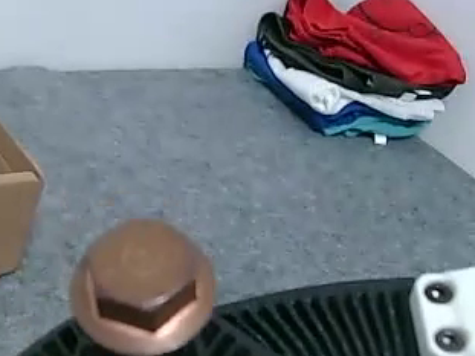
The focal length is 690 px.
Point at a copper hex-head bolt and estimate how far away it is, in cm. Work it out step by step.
Location: (142, 291)
Edge pixels: (93, 339), (192, 241)
Size in the image = √((192 - 93)² + (339 - 241)²) = 139 px
Actual size ≈ 1.9 cm
Depth = focal length · actual size / size in the image = 690 · 1.9 / 139 = 9.4 cm
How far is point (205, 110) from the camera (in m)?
0.637
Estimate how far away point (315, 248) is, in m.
0.506
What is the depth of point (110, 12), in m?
0.622
